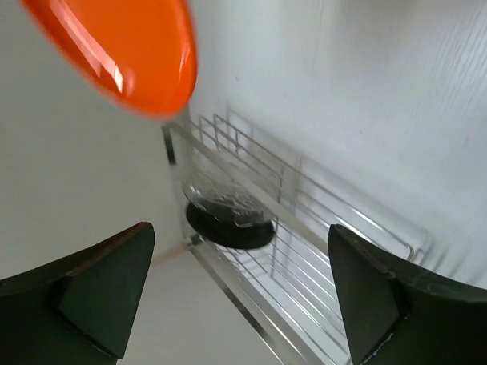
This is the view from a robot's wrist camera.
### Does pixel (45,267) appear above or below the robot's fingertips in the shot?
below

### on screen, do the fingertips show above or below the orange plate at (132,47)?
below

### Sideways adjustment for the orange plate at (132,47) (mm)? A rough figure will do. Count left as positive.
70

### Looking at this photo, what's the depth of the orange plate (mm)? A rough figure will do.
197

